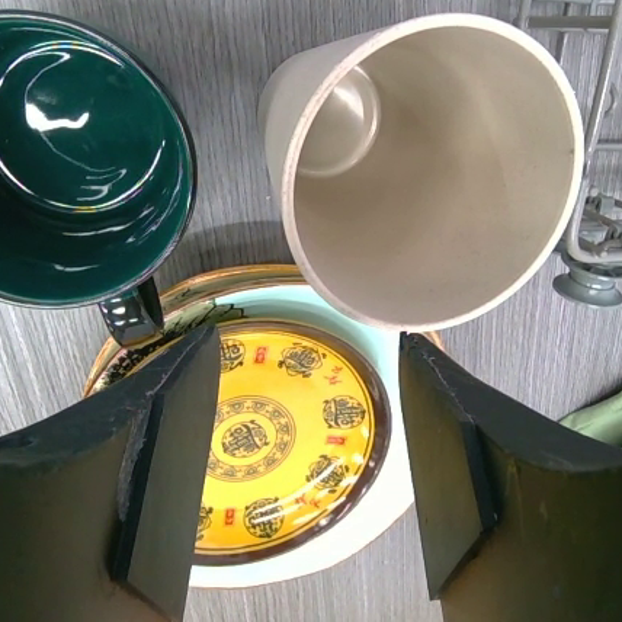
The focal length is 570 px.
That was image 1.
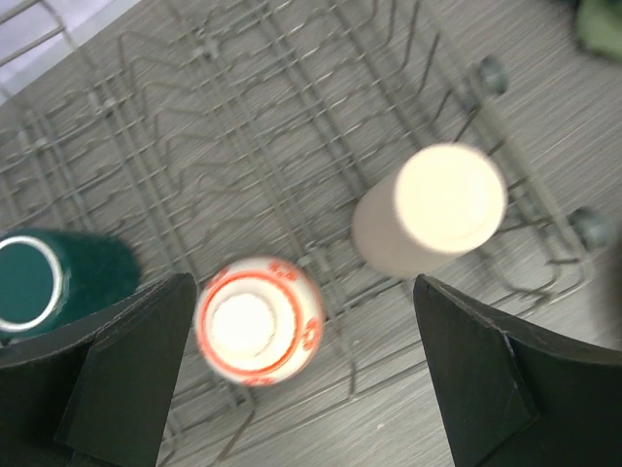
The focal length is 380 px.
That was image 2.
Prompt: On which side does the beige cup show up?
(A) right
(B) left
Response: (A) right

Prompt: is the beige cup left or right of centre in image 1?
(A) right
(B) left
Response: (A) right

